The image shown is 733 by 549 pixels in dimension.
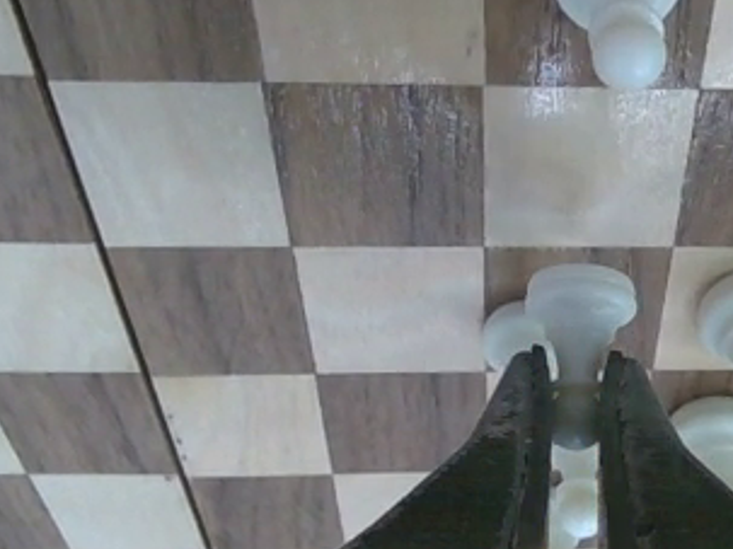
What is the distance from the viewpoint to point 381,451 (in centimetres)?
20.5

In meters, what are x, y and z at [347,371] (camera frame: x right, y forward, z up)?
(-0.002, 0.188, -0.017)

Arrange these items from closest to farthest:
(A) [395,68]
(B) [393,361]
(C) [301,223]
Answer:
(A) [395,68] < (C) [301,223] < (B) [393,361]

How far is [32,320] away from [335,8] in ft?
0.265

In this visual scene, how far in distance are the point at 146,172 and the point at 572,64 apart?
2.50 inches

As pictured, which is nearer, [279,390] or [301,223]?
[301,223]

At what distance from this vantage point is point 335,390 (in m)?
0.192

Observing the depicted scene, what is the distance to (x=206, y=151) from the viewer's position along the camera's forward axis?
156 mm

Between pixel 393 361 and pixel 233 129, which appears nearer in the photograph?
pixel 233 129

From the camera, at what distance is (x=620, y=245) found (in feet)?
0.529

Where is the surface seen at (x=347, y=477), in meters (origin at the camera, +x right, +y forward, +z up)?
(-0.003, 0.212, -0.040)

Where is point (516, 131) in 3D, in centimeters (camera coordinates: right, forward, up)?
(2.2, 14.8, 2.0)

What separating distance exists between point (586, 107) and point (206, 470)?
0.111m

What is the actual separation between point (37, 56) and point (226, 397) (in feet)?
0.237

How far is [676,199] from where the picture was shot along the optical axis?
6.04 inches

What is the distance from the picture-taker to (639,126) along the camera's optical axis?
0.474 ft

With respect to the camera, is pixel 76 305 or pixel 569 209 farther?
pixel 76 305

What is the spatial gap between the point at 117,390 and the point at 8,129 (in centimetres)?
5.7

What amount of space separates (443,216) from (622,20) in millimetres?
49

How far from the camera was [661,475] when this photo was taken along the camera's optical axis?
0.307 feet

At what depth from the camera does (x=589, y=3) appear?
0.125m

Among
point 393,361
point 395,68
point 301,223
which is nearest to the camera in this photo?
point 395,68

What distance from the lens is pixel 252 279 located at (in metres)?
0.174
